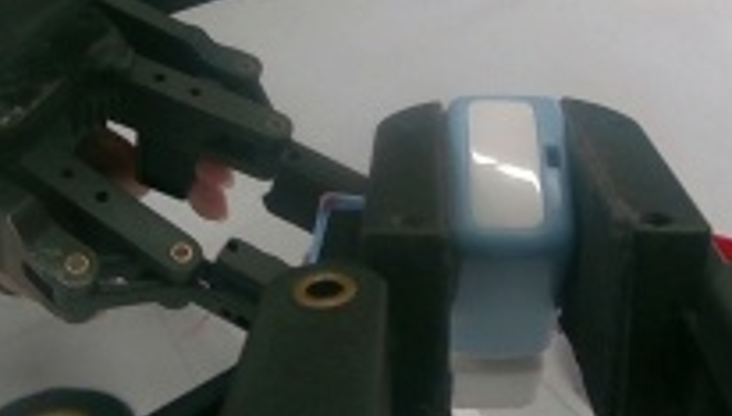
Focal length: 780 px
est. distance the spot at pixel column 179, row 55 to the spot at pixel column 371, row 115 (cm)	18.6
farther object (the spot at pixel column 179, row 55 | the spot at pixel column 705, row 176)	spot at pixel column 705, row 176
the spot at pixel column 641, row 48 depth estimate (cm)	40.3
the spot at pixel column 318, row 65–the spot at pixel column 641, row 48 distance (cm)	18.1
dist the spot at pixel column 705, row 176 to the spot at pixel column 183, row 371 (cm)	21.9
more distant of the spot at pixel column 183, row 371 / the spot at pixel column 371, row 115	spot at pixel column 371, row 115
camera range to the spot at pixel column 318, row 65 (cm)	44.3
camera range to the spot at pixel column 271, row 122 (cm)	20.9
